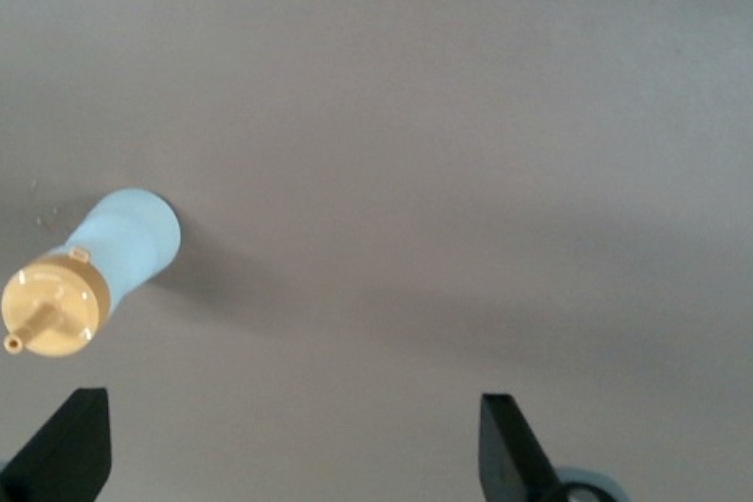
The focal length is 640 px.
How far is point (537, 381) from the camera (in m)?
0.518
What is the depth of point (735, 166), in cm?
48.2
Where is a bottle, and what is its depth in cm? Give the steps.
Pixel: (63, 296)
Edges: (58, 246), (117, 307)
Apparent size = √((117 - 58)² + (307 - 246)²) = 85 px
Physical size ≈ 4.8 cm
Depth = focal length × physical size / apparent size = 640 × 4.8 / 85 = 36.1 cm
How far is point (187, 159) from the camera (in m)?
0.483
